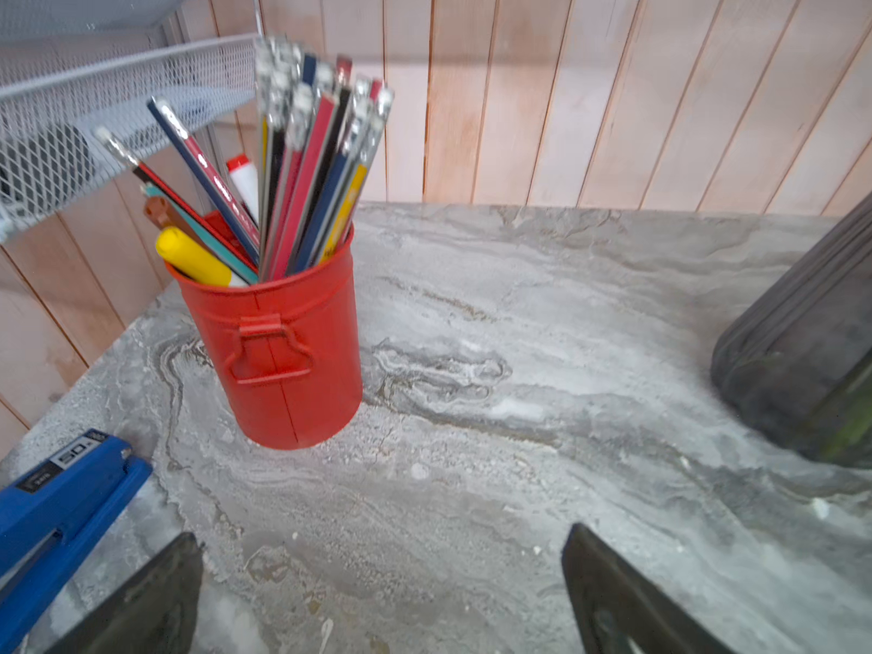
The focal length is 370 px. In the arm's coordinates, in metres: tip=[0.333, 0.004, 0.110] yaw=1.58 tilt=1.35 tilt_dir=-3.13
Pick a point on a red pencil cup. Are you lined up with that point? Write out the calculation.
Red pencil cup: at (280, 330)
Where the gripper would land, going straight down: (389, 649)
Gap right in the image ≈ -0.046 m
Gap up in the image ≈ 0.087 m
Image right, in the arm's axes = (cos(yaw), sin(yaw)) = (cos(1.58), sin(1.58)) = (-0.009, 1.000)
Image up, in the arm's axes = (-sin(yaw), cos(yaw)) = (-1.000, -0.009)
Move = gap right × image right + gap up × image up = -0.046 × (-0.009, 1.000) + 0.087 × (-1.000, -0.009) = (-0.087, -0.047) m
Target = tip + move = (0.333, 0.004) + (-0.087, -0.047) = (0.246, -0.043) m
Distance to move = √((-0.087)² + (-0.047)²) = 0.099 m
Lined up (within 0.02 m)? 0.099 ≥ 0.02, so no
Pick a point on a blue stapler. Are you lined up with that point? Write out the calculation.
Blue stapler: at (48, 519)
Where the gripper would land, going straight down: (389, 649)
Gap right in the image ≈ -0.165 m
Gap up in the image ≈ 0.043 m
Image right, in the arm's axes = (cos(yaw), sin(yaw)) = (cos(1.58), sin(1.58)) = (-0.009, 1.000)
Image up, in the arm's axes = (-sin(yaw), cos(yaw)) = (-1.000, -0.009)
Move = gap right × image right + gap up × image up = -0.165 × (-0.009, 1.000) + 0.043 × (-1.000, -0.009) = (-0.042, -0.165) m
Target = tip + move = (0.333, 0.004) + (-0.042, -0.165) = (0.291, -0.161) m
Distance to move = √((-0.042)² + (-0.165)²) = 0.170 m
Lined up (within 0.02 m)? 0.170 ≥ 0.02, so no
